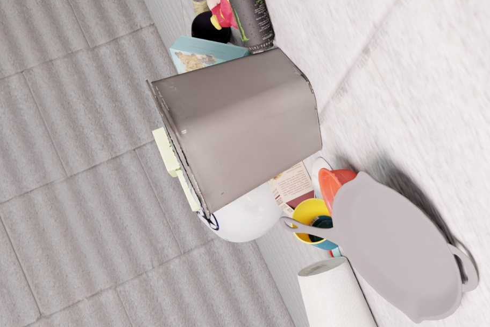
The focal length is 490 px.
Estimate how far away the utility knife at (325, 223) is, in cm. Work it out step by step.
Opposite edges: (317, 196), (332, 256)
True span across the line of sight ~ 12.7 cm
Apparent span = sqrt((332 - 317)**2 + (256 - 196)**2) = 62 px
Depth = focal length * true span / apparent span = 490 * 12.7 / 62 = 100.4 cm
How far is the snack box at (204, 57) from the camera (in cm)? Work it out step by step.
Opposite edges: (175, 68), (247, 49)
True span across the line of sight ~ 15.8 cm
Apparent span = sqrt((247 - 175)**2 + (68 - 49)**2) = 74 px
Depth = focal length * true span / apparent span = 490 * 15.8 / 74 = 104.6 cm
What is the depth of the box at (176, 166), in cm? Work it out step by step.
Opposite edges: (155, 129), (195, 212)
True span across the line of sight ~ 14.9 cm
Apparent span = sqrt((195 - 155)**2 + (212 - 129)**2) = 92 px
Depth = focal length * true span / apparent span = 490 * 14.9 / 92 = 79.4 cm
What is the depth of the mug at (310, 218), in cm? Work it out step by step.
Opposite edges: (311, 198), (323, 249)
True span across the line of sight ~ 9.4 cm
Apparent span = sqrt((323 - 311)**2 + (249 - 198)**2) = 52 px
Depth = focal length * true span / apparent span = 490 * 9.4 / 52 = 88.6 cm
